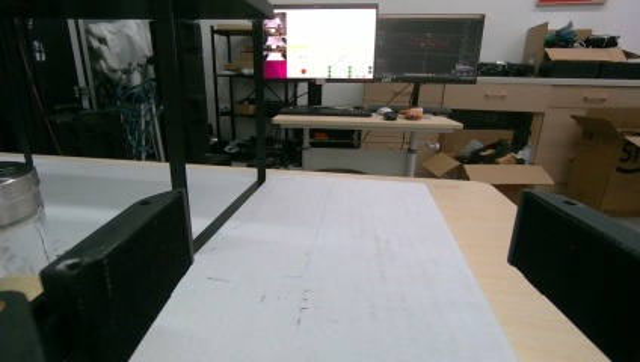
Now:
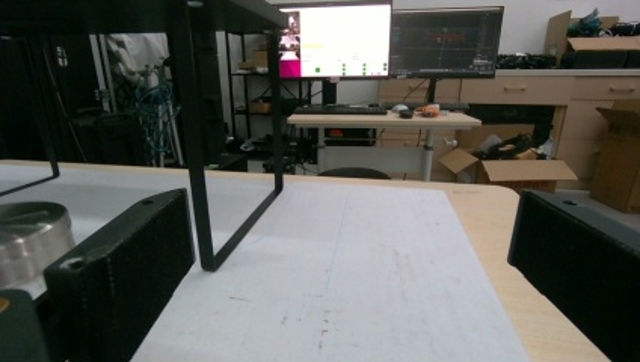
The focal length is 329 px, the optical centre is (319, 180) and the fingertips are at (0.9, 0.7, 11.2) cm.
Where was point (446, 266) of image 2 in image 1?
[425, 250]
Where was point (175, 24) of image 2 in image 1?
[157, 9]
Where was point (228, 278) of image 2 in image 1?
[207, 260]
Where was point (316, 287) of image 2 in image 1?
[296, 268]
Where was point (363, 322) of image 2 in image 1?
[342, 300]
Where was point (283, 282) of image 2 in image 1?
[262, 264]
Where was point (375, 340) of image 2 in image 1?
[353, 316]
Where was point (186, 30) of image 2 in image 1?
[168, 15]
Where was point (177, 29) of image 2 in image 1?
[159, 15]
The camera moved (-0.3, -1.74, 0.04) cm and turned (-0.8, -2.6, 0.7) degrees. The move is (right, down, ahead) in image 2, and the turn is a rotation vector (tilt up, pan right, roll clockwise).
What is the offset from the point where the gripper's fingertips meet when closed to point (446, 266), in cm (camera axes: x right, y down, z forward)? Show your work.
Same point in image 1: (425, 250)
Lens distortion: small
With the camera's turn undone = (425, 250) rotated by (0.8, 2.6, -0.7) degrees = (442, 245)
Parallax in y = 245 - 266 = -21 px
Pixels from centre = 245 - 180 = 65 px
Depth = (focal length * move down - pixels from centre * move ahead) / parallax = (329 * (-1.74) - 65 * 0.04) / (-21) = (-572.46 - 2.6) / (-21) = -575.06 / (-21) = 27.4 cm
Right of the camera = (x - centre x) * depth / focal length = (446 - 319) * 27.4 / 329 = 10.6 cm
Down from the camera = (y - centre y) * depth / focal length = (266 - 180) * 27.4 / 329 = 7.2 cm
From the fingertips = (right, down, depth) - fingertips = (10.6, 7.2, 27.4) - (0.9, 0.7, 11.2) = (9.7, 6.5, 16.2) cm
Would closing now pinch that exact spot? no
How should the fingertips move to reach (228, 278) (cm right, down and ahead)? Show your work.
Same point in image 1: (207, 260)
Lens distortion: small
With the camera's turn undone = (207, 260) rotated by (0.8, 2.6, -0.7) degrees = (225, 255)
Parallax in y = 255 - 278 = -23 px
Pixels from centre = 255 - 180 = 75 px
Depth = (focal length * move down - pixels from centre * move ahead) / parallax = (329 * (-1.74) - 75 * 0.04) / (-23) = (-572.46 - 3) / (-23) = -575.46 / (-23) = 25.0 cm
Right of the camera = (x - centre x) * depth / focal length = (228 - 319) * 25.0 / 329 = -6.9 cm
Down from the camera = (y - centre y) * depth / focal length = (278 - 180) * 25.0 / 329 = 7.4 cm
From the fingertips = (right, down, depth) - fingertips = (-6.9, 7.4, 25.0) - (0.9, 0.7, 11.2) = (-7.8, 6.7, 13.8) cm
Would closing now pinch that exact spot? no
